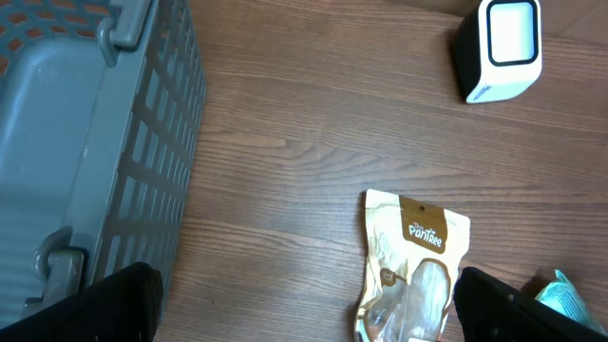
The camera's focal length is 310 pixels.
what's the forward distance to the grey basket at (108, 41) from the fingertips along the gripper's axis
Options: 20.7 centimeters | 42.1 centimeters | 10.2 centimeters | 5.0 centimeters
10.2 centimeters
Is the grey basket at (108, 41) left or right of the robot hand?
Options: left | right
left
